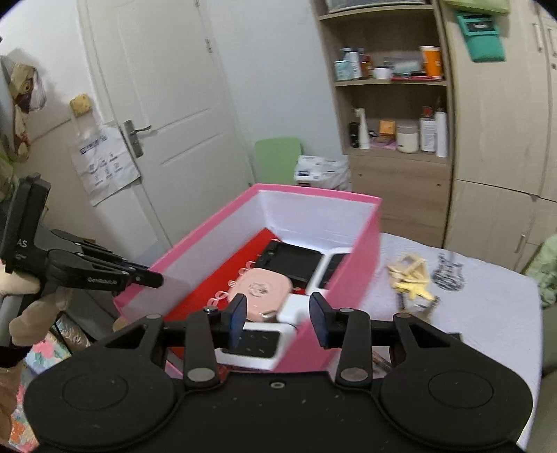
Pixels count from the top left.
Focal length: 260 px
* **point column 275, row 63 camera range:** 1241 mm
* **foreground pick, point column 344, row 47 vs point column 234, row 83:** Point column 344, row 47
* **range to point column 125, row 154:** 1078 mm
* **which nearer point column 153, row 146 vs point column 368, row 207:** Point column 368, row 207
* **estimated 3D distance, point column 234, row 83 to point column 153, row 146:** 697 mm
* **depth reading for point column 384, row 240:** 398 mm
